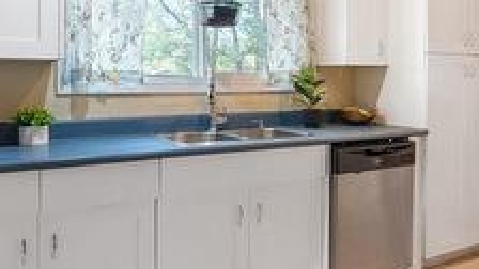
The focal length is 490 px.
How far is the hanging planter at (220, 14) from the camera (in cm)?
264.8
